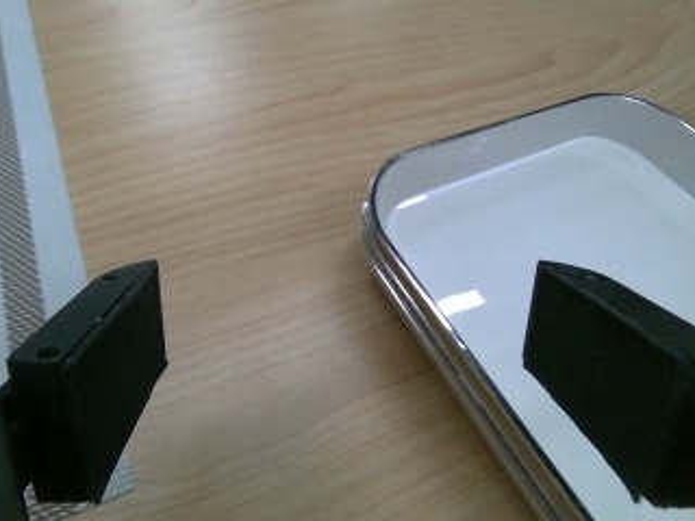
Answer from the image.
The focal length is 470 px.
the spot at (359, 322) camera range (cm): 16.2
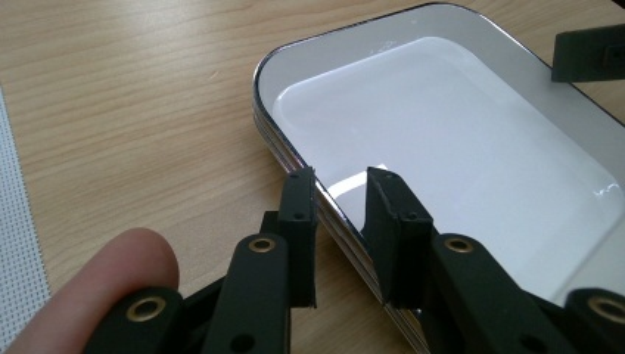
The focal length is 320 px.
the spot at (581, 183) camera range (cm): 16.3
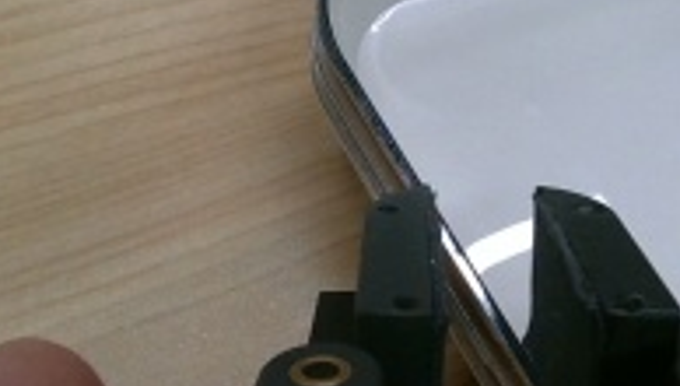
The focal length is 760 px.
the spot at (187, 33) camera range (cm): 16.2
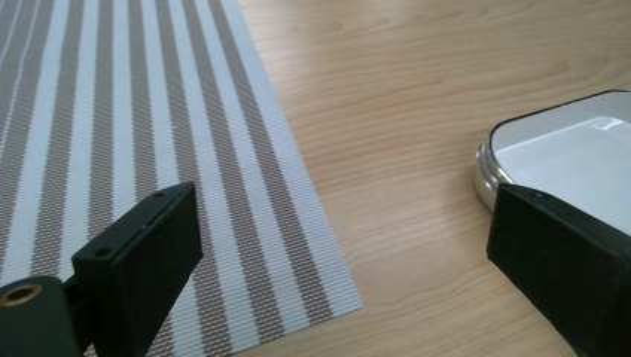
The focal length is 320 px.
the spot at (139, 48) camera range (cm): 24.5
